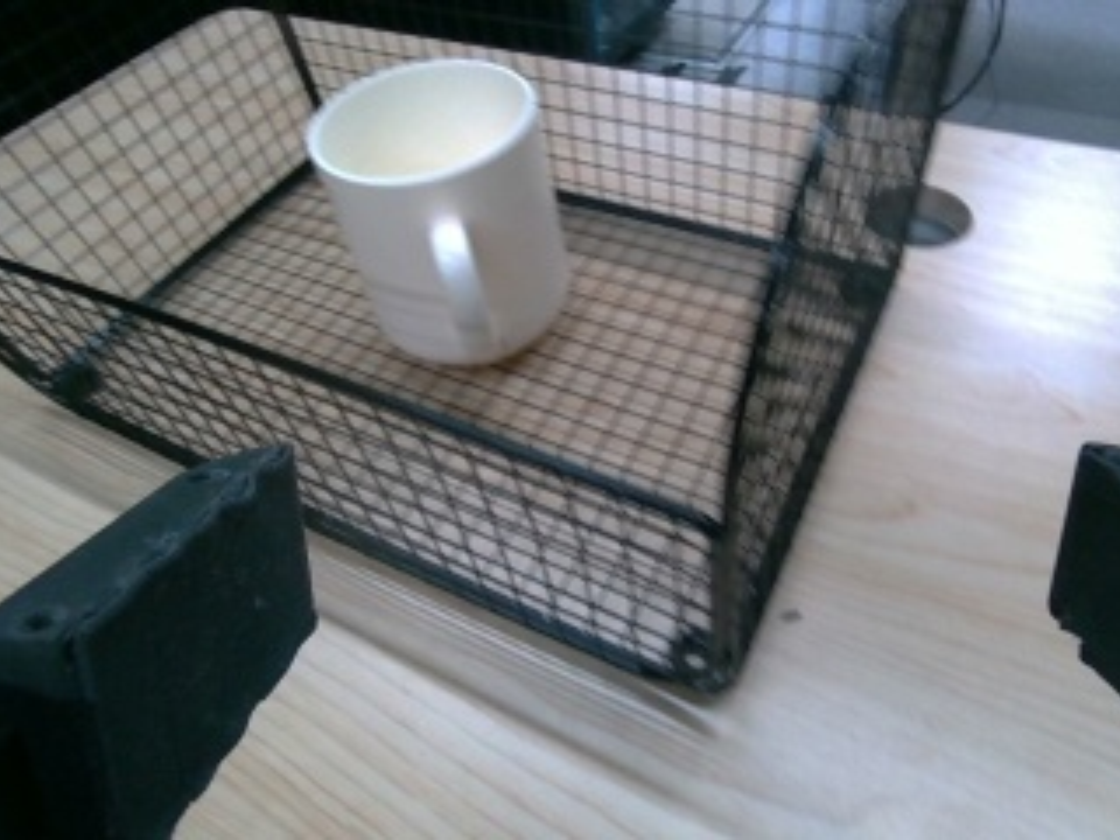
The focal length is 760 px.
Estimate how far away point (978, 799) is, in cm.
20.6
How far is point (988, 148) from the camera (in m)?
0.387
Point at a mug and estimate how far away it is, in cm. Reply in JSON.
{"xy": [446, 208], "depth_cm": 24.9}
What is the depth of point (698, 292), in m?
0.338
